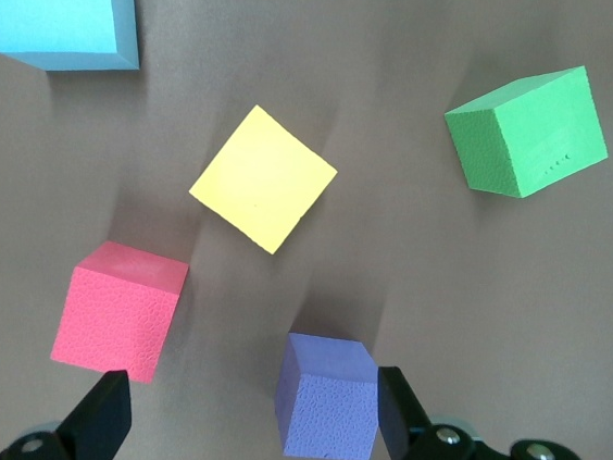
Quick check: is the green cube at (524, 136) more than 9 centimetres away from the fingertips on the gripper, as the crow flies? yes
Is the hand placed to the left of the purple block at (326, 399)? yes
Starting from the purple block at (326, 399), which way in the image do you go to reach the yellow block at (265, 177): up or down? up
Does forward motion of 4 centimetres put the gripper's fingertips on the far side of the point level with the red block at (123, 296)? no
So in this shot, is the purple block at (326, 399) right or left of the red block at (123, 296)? right
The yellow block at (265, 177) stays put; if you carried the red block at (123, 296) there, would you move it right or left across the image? right
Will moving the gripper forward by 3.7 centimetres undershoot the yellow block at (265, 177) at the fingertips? yes
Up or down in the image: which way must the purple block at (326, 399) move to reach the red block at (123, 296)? up
